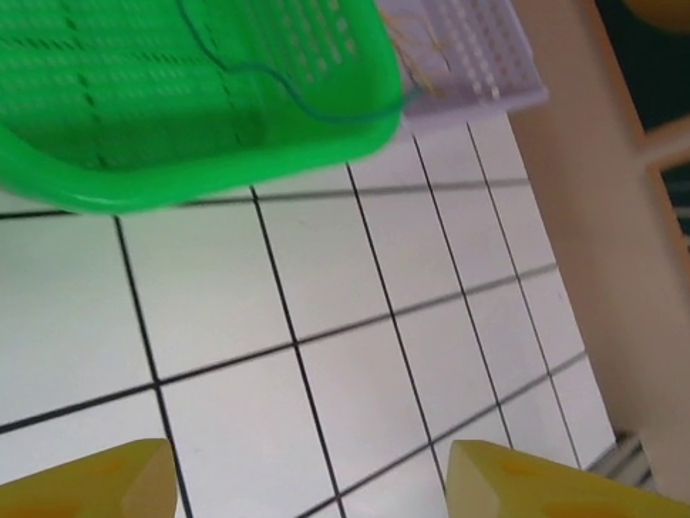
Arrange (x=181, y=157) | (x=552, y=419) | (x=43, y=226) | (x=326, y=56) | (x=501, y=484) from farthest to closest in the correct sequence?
1. (x=552, y=419)
2. (x=326, y=56)
3. (x=181, y=157)
4. (x=43, y=226)
5. (x=501, y=484)

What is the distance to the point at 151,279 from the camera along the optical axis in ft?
1.02

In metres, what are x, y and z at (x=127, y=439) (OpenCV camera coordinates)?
(-0.111, 0.091, 0.277)

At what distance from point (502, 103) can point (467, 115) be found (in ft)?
0.20

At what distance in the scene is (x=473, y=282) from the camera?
52.4cm

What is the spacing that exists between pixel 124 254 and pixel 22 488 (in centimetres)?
24.8

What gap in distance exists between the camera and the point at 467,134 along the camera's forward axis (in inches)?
23.30

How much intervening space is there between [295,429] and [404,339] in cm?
12.7

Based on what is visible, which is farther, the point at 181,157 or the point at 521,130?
the point at 521,130

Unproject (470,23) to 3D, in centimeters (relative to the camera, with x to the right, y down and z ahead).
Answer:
(12.6, -23.8, 57.7)

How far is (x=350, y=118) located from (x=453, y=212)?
22.6 centimetres

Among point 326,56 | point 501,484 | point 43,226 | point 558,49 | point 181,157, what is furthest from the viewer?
point 558,49

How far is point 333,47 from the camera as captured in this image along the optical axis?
1.197 ft

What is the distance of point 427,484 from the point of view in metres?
0.41

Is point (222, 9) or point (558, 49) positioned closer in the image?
point (222, 9)

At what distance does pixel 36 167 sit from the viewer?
189 millimetres

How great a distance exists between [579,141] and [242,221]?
0.47 m

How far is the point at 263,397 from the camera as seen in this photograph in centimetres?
33.9

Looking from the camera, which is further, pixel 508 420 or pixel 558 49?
pixel 558 49

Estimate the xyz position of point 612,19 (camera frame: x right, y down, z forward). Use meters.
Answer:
(0.292, -0.263, 0.635)

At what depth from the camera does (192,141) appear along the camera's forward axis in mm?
350

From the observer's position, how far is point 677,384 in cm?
63.2

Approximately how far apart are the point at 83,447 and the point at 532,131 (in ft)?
2.03
